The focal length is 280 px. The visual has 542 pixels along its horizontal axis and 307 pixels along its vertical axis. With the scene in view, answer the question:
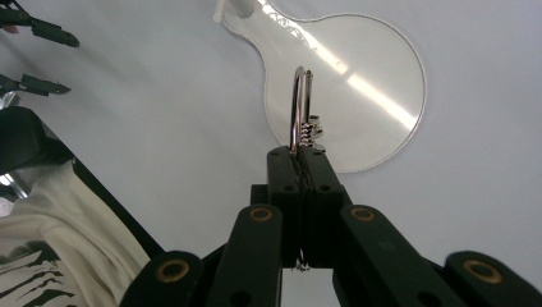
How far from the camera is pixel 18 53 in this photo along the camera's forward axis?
39.5 centimetres

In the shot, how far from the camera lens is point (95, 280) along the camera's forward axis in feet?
1.42

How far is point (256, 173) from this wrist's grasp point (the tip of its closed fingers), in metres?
0.23

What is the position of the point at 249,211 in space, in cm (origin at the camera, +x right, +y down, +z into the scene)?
(-0.6, 1.6, 7.4)

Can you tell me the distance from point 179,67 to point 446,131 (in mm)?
316

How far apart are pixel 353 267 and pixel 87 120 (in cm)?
42.5

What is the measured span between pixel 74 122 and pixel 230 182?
0.794ft

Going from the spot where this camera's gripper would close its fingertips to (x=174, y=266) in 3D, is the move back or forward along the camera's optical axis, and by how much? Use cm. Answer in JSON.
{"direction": "back", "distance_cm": 5.6}

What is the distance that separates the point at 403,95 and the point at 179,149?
10.62 inches

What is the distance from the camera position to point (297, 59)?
0.31m

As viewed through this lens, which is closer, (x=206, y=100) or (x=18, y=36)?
(x=206, y=100)

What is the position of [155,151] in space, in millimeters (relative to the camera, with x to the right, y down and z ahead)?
(-152, -2, 365)

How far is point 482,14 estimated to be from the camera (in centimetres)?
27.4

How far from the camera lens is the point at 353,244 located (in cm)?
6.4

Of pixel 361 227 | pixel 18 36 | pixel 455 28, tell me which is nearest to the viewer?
pixel 361 227

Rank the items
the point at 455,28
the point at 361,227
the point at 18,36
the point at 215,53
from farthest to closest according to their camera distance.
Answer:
the point at 18,36
the point at 215,53
the point at 455,28
the point at 361,227

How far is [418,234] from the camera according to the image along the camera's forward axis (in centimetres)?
30.6

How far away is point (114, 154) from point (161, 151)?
0.07 m

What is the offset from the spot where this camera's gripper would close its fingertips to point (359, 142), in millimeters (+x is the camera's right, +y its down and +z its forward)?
(87, -18, 186)

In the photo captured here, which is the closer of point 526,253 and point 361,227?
point 361,227

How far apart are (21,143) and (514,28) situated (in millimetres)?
660

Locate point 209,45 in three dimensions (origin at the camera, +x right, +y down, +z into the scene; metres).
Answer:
(-0.075, -0.131, 0.337)

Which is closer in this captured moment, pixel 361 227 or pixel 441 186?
pixel 361 227

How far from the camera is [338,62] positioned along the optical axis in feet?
0.98

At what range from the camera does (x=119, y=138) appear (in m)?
0.38

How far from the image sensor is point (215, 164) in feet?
1.15

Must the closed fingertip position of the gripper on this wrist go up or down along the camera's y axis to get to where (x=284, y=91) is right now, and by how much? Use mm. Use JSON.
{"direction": "up", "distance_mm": 76}
